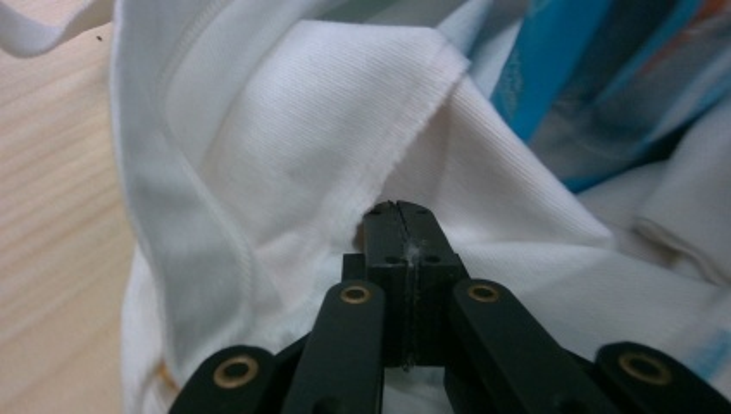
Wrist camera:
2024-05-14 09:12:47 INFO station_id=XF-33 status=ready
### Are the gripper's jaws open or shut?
Shut, or very nearly

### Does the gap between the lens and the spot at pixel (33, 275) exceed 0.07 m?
yes

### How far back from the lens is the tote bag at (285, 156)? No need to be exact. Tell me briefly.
Looks like 0.11 m.

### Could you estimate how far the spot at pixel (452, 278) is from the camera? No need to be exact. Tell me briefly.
The spot at pixel (452, 278) sits about 0.08 m away.

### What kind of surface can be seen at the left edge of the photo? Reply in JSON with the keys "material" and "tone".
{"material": "wood or wood-look", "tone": "light"}

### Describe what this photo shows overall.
A black gripper reaches in from the bottom of the view over a crumpled piece of white fabric with a strap-like strip at the upper left. Something shiny with blue and white areas is at the upper right. Part of a light surface with a wood grain shows on the left.

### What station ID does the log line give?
XF-33

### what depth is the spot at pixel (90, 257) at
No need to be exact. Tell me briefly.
Looks like 0.12 m.

